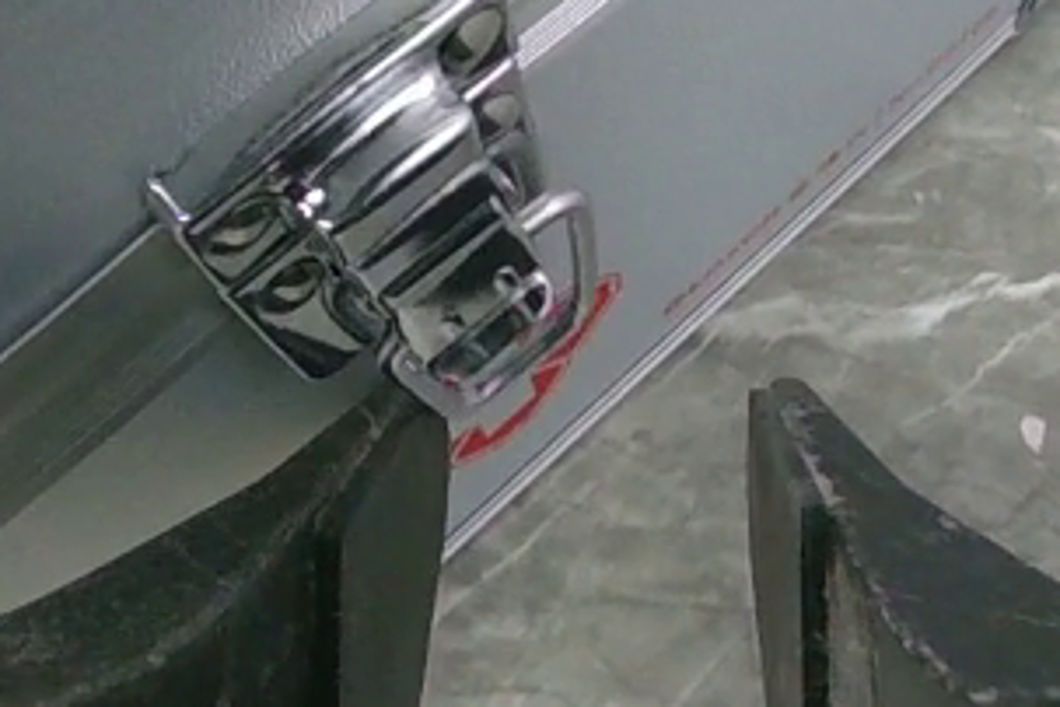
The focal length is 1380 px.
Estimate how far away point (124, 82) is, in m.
0.080
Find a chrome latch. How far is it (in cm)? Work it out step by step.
Pixel: (393, 229)
Endpoints: (260, 331), (534, 143)
Apparent size = sqrt((534 - 260)^2 + (331 - 143)^2) = 332 px
Actual size ≈ 2.7 cm
Depth = focal length * actual size / apparent size = 1380 * 2.7 / 332 = 11.2 cm
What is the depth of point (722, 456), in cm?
21.5
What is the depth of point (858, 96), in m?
0.194
